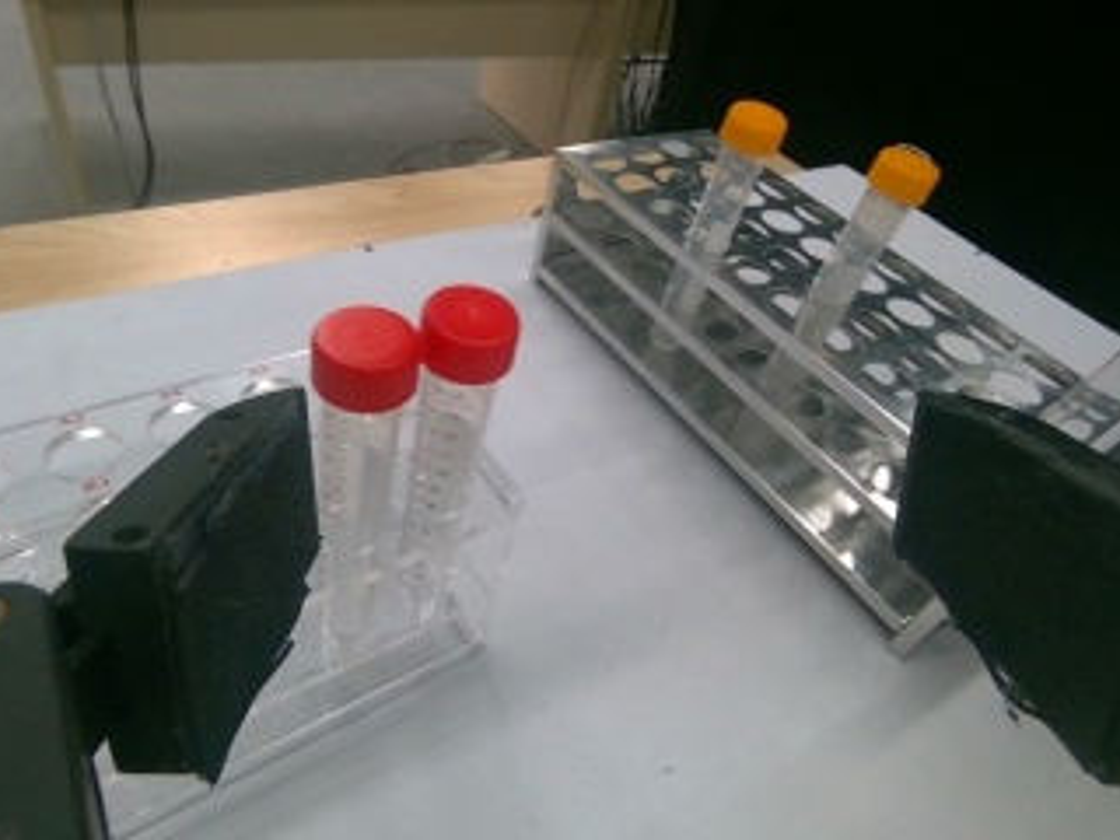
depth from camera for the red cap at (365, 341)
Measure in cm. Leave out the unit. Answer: 14.4
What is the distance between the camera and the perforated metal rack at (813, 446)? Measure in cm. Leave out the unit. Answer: 27.5
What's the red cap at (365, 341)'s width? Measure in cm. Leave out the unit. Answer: 1.9
